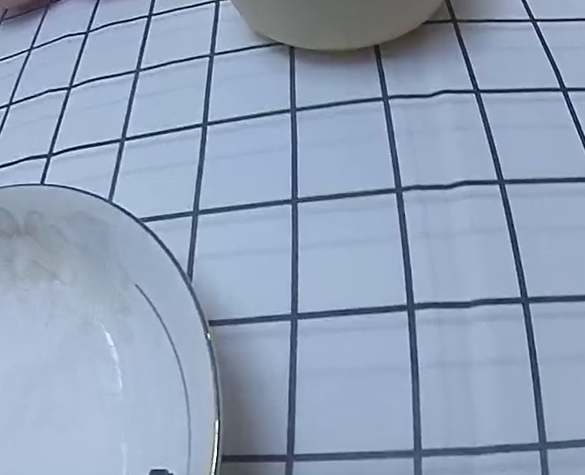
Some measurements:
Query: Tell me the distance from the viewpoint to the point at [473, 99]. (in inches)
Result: It's about 9.7 inches away.
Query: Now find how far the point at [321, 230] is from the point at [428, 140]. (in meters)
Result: About 0.058 meters apart.
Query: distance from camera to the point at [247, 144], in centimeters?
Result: The point at [247, 144] sits about 25.6 centimeters away.
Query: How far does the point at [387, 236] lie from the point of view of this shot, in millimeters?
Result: The depth is 219 millimeters.
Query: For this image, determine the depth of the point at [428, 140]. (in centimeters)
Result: The camera is 23.9 centimeters from the point at [428, 140].
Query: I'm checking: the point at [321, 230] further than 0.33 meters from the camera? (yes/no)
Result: no
